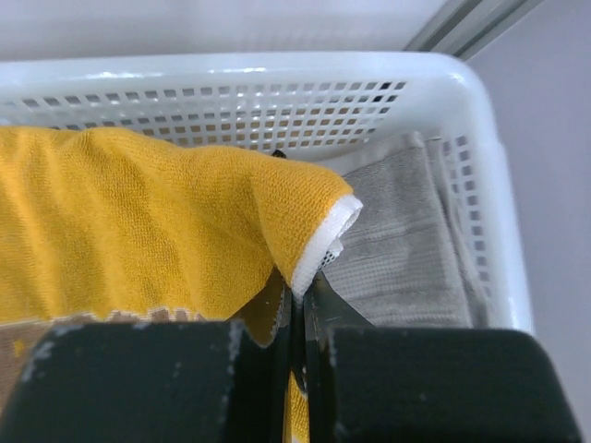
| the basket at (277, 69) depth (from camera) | 21.1 cm |
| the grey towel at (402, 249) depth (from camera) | 26.8 cm |
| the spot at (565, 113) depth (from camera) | 20.3 cm |
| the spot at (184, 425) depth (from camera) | 3.1 cm |
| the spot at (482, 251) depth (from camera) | 24.0 cm |
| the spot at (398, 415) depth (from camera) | 3.1 cm |
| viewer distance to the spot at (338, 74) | 22.1 cm |
